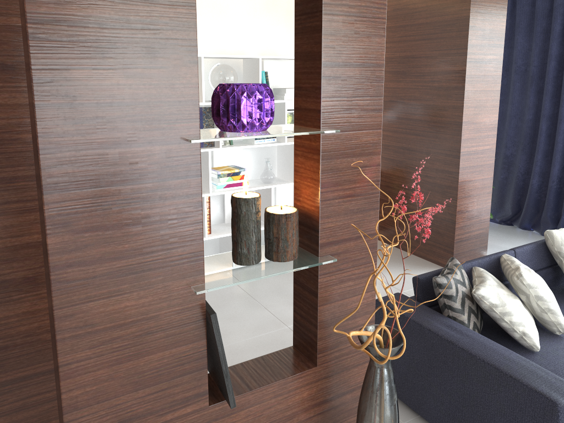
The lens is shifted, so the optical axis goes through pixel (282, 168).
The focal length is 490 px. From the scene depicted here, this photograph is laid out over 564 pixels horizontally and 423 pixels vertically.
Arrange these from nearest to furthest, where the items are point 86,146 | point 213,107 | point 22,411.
point 86,146 → point 213,107 → point 22,411

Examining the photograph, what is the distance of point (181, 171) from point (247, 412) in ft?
1.86

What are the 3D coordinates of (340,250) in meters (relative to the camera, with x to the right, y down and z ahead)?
(0.14, 0.19, 1.13)

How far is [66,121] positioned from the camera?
0.79m

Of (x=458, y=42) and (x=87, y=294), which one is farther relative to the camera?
(x=458, y=42)

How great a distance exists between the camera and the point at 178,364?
3.16 ft

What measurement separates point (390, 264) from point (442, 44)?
6.41ft

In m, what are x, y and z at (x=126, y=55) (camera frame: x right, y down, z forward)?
(-0.26, -0.19, 0.82)

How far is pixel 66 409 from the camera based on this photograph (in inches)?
34.0

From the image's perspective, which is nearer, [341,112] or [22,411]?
[341,112]

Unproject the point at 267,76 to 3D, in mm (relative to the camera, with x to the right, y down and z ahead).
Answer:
(-121, -759, 4049)

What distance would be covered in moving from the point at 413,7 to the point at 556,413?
3.43 metres

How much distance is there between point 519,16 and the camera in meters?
5.14

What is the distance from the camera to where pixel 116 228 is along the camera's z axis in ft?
2.81

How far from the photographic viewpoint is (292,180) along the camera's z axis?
4.27 m

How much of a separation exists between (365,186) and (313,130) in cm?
21

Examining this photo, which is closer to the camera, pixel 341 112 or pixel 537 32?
pixel 341 112

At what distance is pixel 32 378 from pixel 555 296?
2.93 metres

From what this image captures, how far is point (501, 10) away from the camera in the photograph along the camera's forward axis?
4.00 meters

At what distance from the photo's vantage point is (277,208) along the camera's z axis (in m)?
1.09

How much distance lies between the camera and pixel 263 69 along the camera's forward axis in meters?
4.24

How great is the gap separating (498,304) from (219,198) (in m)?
2.48

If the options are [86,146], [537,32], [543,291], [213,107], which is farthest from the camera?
[537,32]
